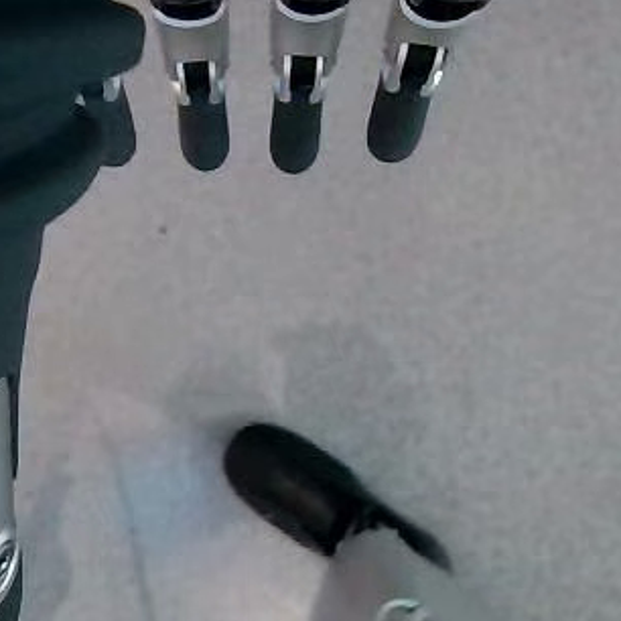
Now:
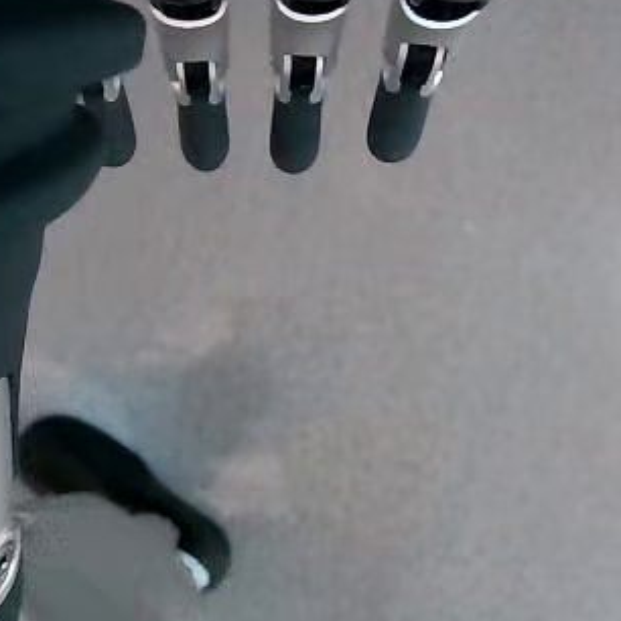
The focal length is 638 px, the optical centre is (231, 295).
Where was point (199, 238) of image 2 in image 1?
[376, 331]
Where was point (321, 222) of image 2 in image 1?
[508, 315]
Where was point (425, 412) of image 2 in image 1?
out of view
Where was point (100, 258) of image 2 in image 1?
[273, 350]
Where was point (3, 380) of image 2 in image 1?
on the gripper
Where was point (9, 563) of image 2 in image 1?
on the gripper
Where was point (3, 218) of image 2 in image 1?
on the gripper
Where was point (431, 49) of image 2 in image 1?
on the gripper
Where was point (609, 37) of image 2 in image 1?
out of view
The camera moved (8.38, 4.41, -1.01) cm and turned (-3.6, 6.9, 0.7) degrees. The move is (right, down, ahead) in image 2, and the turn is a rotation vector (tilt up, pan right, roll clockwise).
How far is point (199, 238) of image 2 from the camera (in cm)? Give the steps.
In image 1: (376, 331)
Lens distortion: small
With the camera's turn undone = (376, 331) rotated by (3.6, -6.9, -0.7) degrees = (297, 289)
Disparity in x = 297 - 199 = 98 px
Pixels from centre = 297 - 231 = 66 px
Depth = (focal length · move right - pixels from centre · move ahead) / disparity = (638 · 8.38 - 66 · (-1.01)) / 98 = (5346.44 - (-66.66)) / 98 = 5413.1 / 98 = 55.2 cm
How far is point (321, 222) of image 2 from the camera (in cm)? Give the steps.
In image 1: (508, 315)
Lens distortion: small
With the camera's turn undone = (508, 315) rotated by (3.6, -6.9, -0.7) degrees = (421, 272)
Disparity in x = 421 - 321 = 100 px
Pixels from centre = 421 - 231 = 190 px
Depth = (focal length · move right - pixels from centre · move ahead) / disparity = (638 · 8.38 - 190 · (-1.01)) / 100 = (5346.44 - (-191.9)) / 100 = 5538.34 / 100 = 55.4 cm
